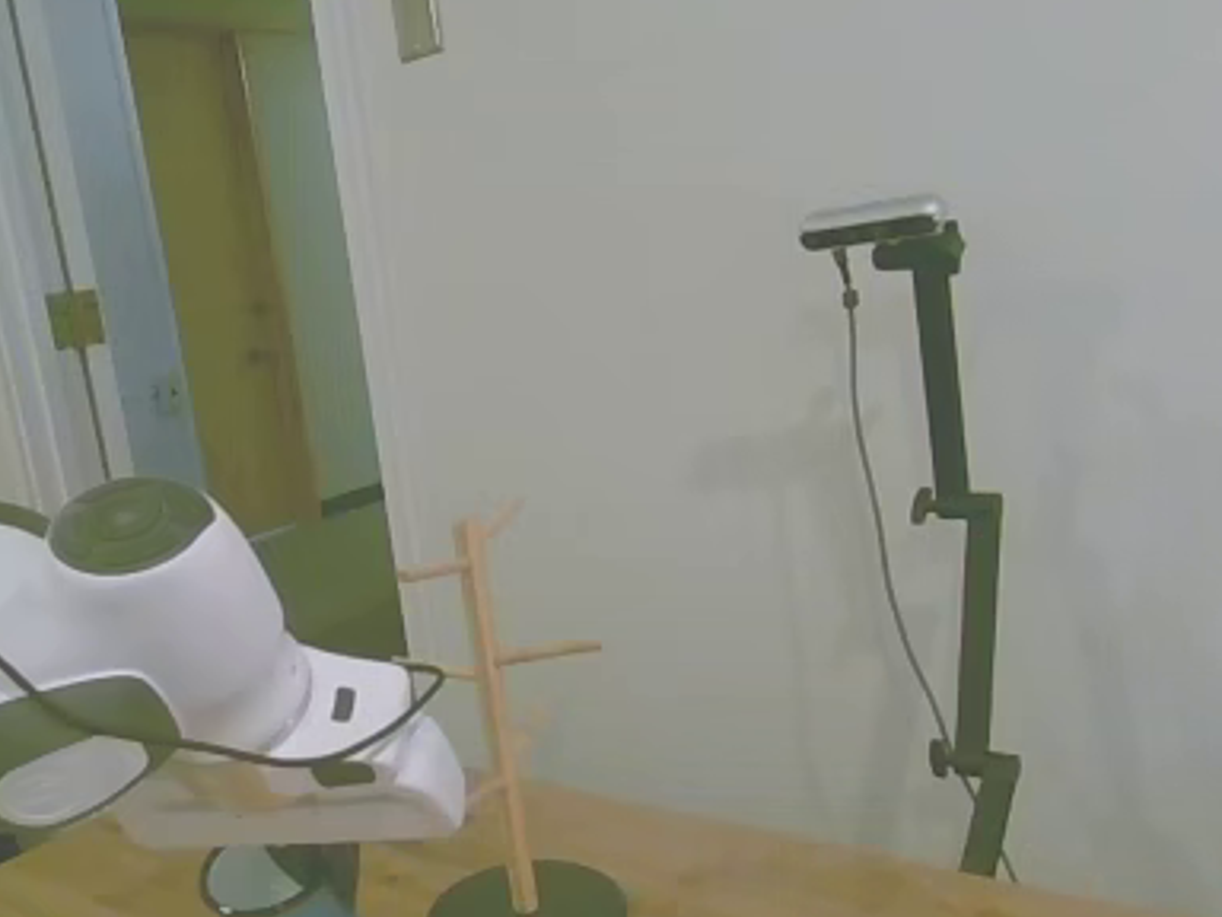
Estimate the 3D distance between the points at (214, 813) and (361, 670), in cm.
12.5
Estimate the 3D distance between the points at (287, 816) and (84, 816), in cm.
14.8
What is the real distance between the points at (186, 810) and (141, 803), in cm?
2.5
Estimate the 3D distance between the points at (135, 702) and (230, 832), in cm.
18.5
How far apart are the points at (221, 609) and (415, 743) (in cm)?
15.0
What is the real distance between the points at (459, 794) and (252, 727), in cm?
14.2
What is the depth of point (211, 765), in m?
0.620
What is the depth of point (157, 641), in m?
0.553
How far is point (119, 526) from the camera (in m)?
0.548
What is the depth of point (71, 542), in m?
0.543
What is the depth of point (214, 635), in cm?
56.5
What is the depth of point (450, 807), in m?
0.682
